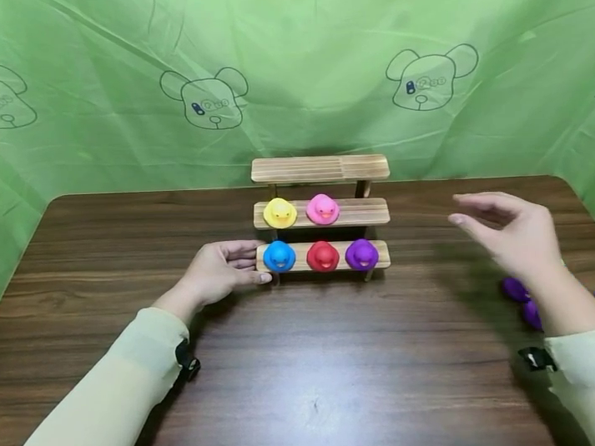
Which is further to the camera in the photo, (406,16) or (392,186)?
(392,186)

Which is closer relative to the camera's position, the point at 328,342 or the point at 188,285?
the point at 188,285

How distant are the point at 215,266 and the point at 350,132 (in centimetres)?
32.2

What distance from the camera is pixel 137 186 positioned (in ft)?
2.342

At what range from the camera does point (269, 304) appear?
594 mm

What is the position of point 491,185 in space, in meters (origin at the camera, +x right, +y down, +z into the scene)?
(0.386, -0.083, 0.785)

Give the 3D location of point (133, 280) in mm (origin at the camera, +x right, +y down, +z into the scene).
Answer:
(-273, 105, 636)

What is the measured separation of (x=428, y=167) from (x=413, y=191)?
0.237 ft

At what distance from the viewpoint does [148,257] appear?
2.168ft

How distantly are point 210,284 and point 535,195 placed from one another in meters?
0.641

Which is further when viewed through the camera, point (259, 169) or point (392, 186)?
point (392, 186)

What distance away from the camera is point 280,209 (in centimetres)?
53.5

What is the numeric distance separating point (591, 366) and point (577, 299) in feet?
0.237

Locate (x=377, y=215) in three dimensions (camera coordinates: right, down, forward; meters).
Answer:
(0.116, -0.012, 0.572)

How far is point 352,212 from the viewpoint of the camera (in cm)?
57.5

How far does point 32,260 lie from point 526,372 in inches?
30.70

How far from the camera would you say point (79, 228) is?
698 millimetres

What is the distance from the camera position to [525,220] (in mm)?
453

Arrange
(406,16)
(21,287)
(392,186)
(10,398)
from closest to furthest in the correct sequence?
(406,16)
(10,398)
(21,287)
(392,186)

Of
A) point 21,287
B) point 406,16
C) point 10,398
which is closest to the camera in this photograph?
point 406,16

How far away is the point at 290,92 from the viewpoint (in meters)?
0.534

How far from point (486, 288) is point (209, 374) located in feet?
1.414

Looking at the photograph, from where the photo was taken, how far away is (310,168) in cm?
56.6
